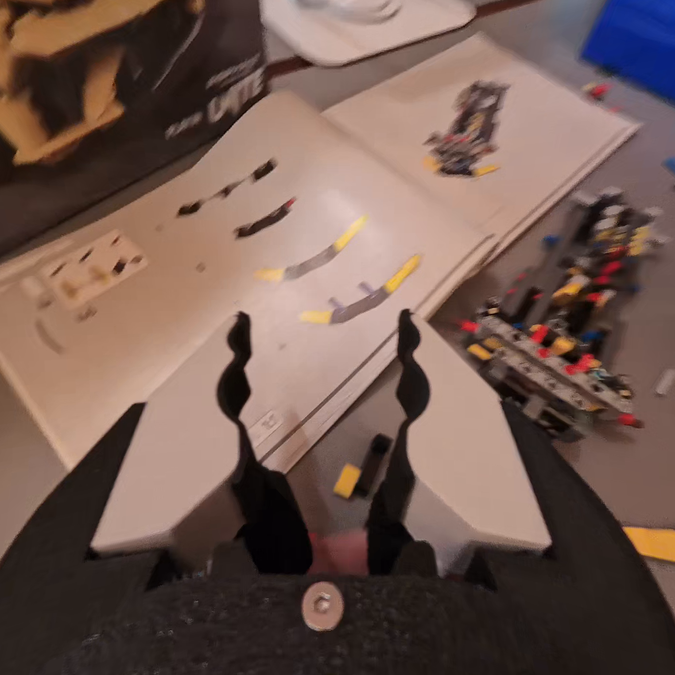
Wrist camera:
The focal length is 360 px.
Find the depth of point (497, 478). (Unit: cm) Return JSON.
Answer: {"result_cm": 7.2}
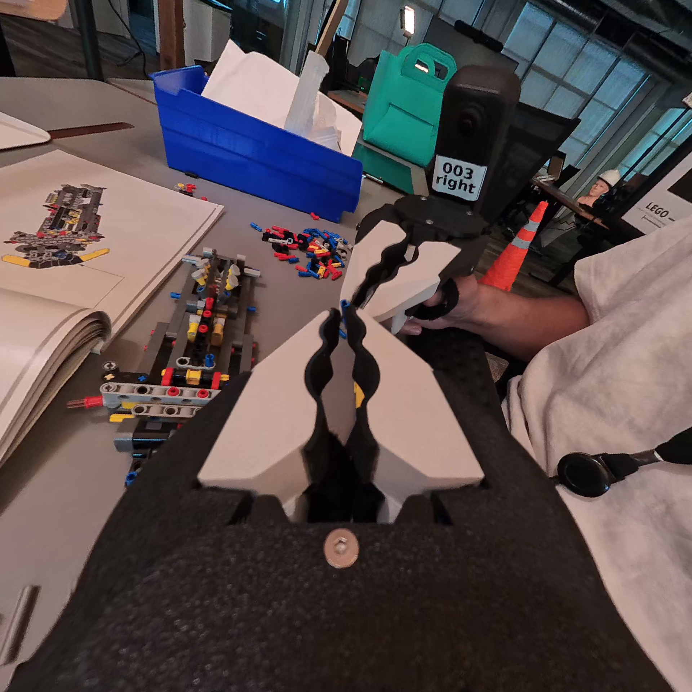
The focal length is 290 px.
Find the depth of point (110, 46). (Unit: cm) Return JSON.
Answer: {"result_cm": 339.3}
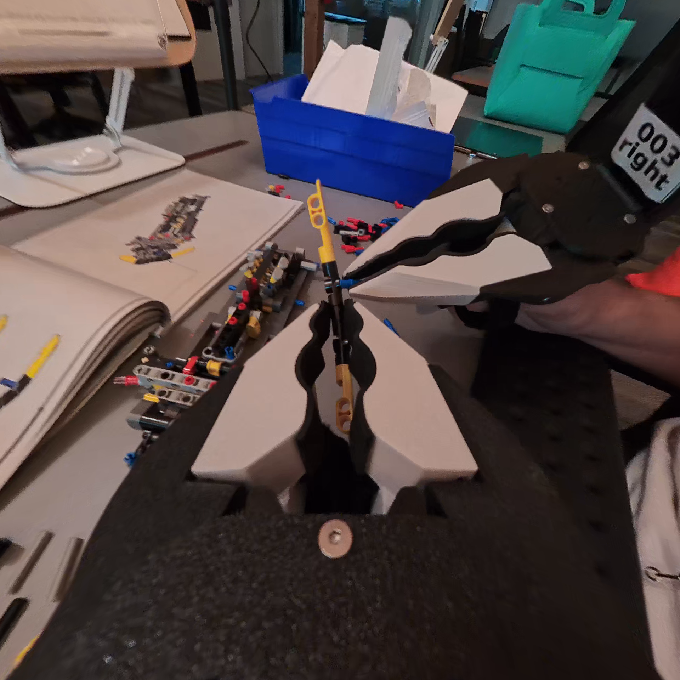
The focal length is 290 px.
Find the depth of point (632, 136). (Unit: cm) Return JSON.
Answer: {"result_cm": 14.1}
